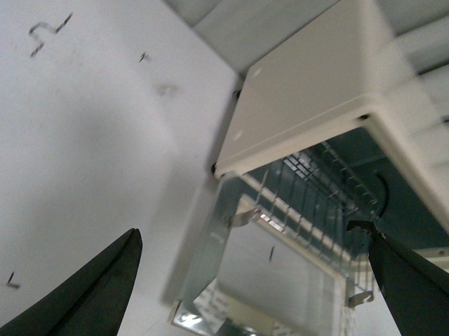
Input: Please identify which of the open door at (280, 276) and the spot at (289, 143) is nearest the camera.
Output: the spot at (289, 143)
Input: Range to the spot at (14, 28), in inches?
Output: approx. 9.7 inches
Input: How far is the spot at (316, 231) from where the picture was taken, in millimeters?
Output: approx. 363 millimeters
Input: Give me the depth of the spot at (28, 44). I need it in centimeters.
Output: approx. 25.0 centimeters
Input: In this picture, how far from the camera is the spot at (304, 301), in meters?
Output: approx. 0.368 meters
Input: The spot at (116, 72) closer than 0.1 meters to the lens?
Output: no
